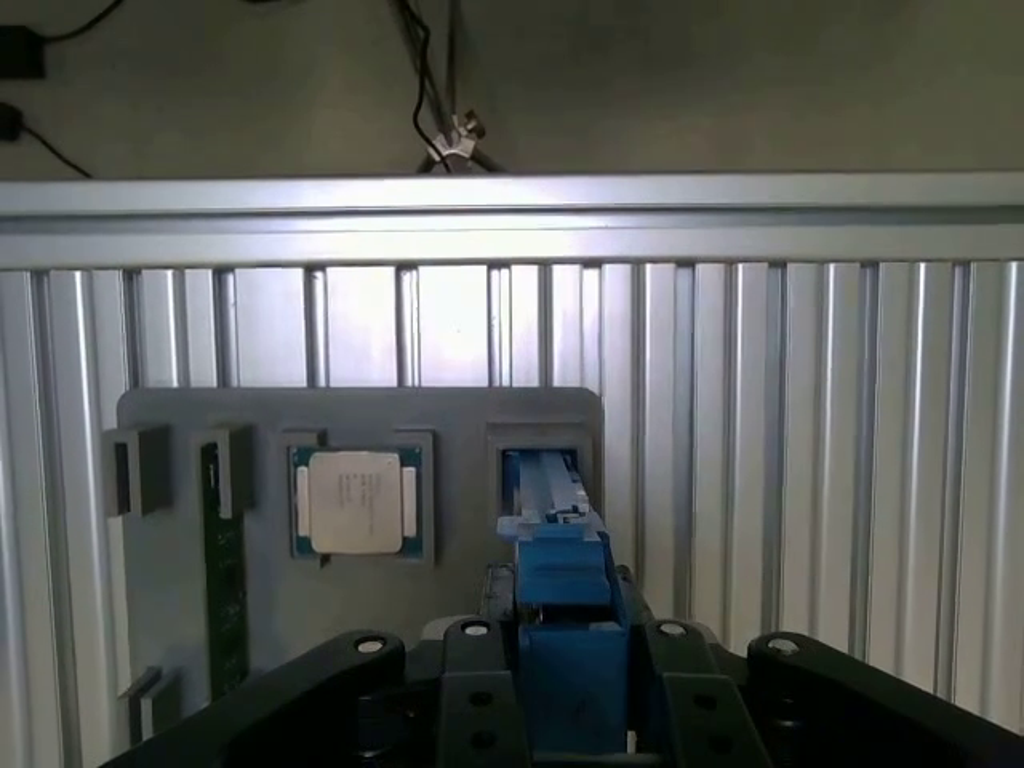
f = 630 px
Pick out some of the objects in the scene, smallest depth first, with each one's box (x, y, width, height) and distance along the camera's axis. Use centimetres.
1. green RAM module: [200, 442, 50, 259]; 25.4 cm
2. gray plastic tray: [106, 389, 496, 325]; 27.3 cm

